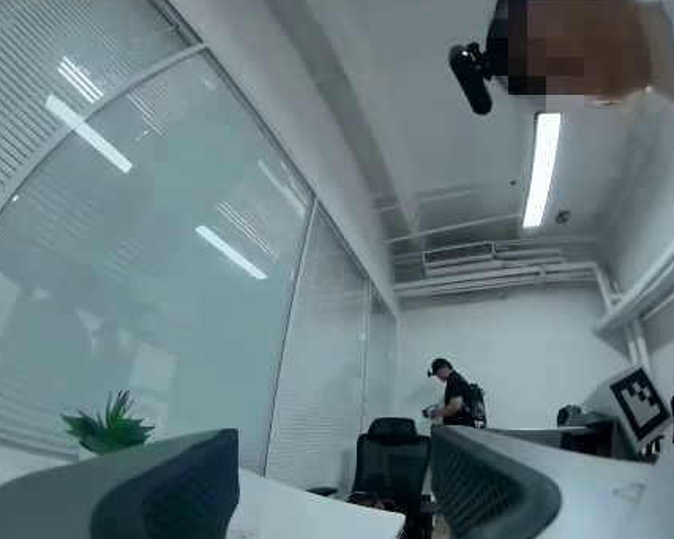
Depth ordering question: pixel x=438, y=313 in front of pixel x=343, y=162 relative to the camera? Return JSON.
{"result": false}
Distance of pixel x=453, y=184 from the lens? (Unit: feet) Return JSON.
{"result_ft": 8.0}
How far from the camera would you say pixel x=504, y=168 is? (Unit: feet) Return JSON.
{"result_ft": 7.0}
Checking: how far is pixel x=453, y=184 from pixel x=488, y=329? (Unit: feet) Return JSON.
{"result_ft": 5.9}
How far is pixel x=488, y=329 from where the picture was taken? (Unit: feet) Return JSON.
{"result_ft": 8.7}
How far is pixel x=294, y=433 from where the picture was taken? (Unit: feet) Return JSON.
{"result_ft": 3.0}
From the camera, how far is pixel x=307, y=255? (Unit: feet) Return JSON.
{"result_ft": 4.4}
